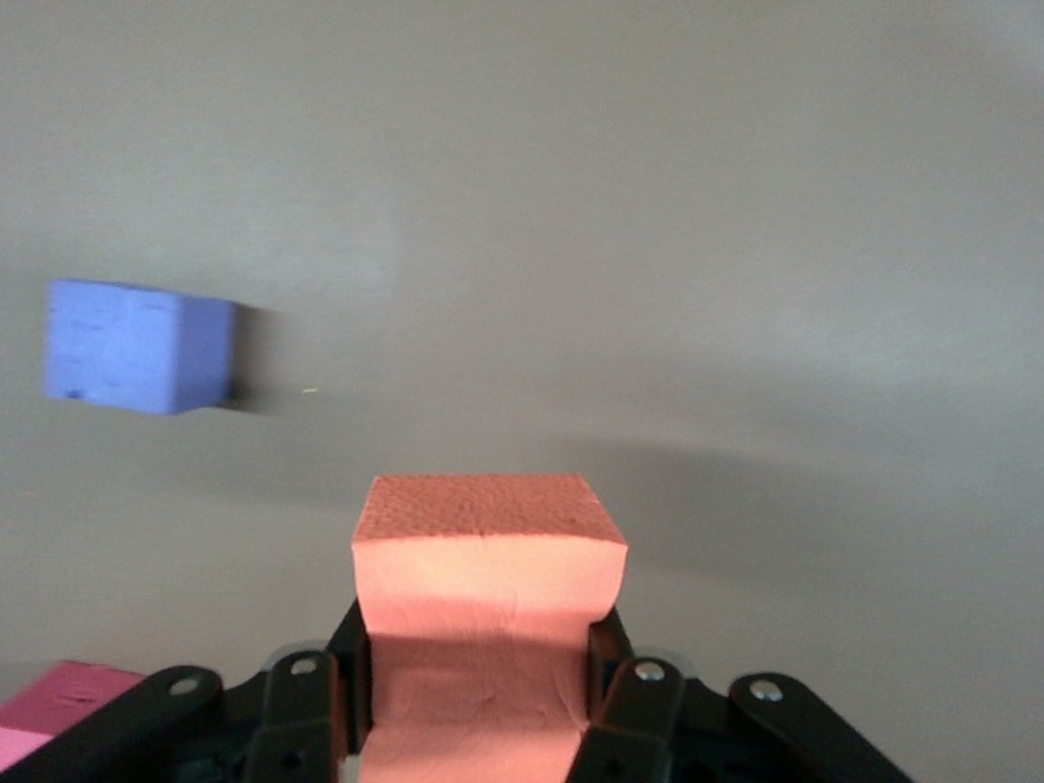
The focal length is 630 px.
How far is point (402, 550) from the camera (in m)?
0.130
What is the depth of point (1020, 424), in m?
0.365
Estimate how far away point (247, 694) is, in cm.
11.4
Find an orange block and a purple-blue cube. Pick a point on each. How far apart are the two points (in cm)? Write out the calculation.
Orange block: at (486, 575), depth ≈ 13.3 cm
Purple-blue cube: at (128, 346), depth ≈ 30.2 cm
Difference in the image plane ≈ 19.4 cm
Depth difference = 30.2 − 13.3 = 16.9 cm
Total distance = √(difference in the image plane² + depth difference²) = √(19.4² + 16.9²) = 25.7 cm
